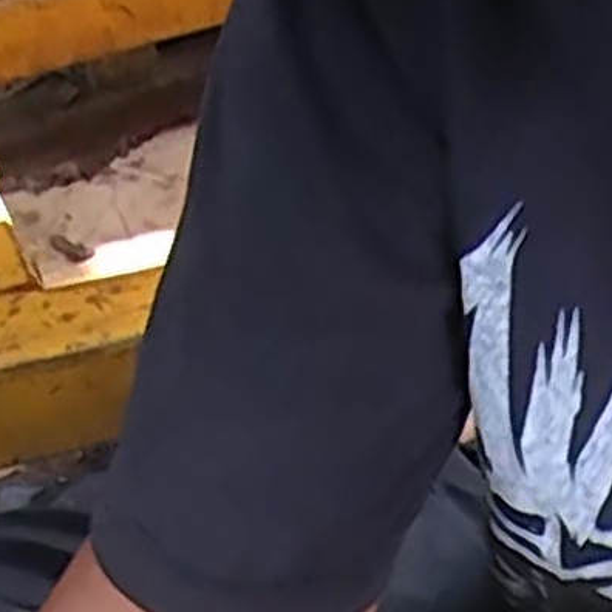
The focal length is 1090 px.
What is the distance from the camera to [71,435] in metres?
0.620

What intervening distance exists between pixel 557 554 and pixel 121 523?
121 millimetres

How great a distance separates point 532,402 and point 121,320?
372 millimetres

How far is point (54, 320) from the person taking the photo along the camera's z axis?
0.603 metres

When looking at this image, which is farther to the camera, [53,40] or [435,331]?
[53,40]

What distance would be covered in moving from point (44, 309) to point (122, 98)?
0.525 meters

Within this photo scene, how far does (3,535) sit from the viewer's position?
427 mm

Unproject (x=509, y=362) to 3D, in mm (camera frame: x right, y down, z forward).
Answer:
(49, 14, 266)

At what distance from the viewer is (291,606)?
27.5cm

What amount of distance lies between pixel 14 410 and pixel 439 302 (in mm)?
382

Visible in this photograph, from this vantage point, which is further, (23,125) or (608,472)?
(23,125)

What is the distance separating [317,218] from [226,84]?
4.2 cm

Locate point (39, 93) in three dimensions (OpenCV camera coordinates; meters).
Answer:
(-0.263, -0.210, 1.065)

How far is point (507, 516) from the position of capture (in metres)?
0.312

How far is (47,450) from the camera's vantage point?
62.1cm

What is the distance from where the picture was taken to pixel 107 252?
919 millimetres

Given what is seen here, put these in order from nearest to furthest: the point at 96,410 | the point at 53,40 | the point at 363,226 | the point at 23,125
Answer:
the point at 363,226
the point at 96,410
the point at 53,40
the point at 23,125

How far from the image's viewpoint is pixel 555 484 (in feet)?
0.944

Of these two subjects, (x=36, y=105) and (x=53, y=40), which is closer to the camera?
(x=53, y=40)

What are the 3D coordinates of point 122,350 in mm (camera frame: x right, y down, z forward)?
(-101, 24, 600)

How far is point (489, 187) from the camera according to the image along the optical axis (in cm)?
24.4

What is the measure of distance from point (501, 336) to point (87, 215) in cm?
75.4

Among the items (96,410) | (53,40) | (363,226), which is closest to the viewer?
(363,226)
